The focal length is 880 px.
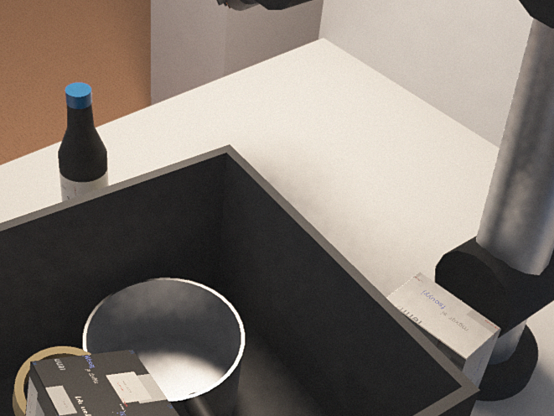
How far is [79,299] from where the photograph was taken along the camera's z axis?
3.231ft

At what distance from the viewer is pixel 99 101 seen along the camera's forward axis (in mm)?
2532

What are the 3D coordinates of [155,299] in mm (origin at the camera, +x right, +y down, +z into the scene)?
(-140, 105, 1014)

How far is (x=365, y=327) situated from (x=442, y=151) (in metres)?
0.598

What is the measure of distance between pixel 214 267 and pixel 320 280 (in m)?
0.227

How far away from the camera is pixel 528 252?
914 mm

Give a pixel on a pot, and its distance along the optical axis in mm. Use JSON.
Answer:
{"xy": [175, 341], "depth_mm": 1048}

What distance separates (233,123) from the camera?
4.602ft

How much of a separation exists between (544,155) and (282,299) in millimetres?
330

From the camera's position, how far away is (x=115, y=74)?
104.21 inches

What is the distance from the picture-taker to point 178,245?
1.031 m

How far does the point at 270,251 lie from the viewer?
977mm

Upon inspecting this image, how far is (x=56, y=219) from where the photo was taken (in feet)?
2.931

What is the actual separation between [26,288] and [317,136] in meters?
0.607

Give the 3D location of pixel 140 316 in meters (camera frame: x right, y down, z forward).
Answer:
(-0.159, 0.126, 1.025)

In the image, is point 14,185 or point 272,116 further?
point 272,116
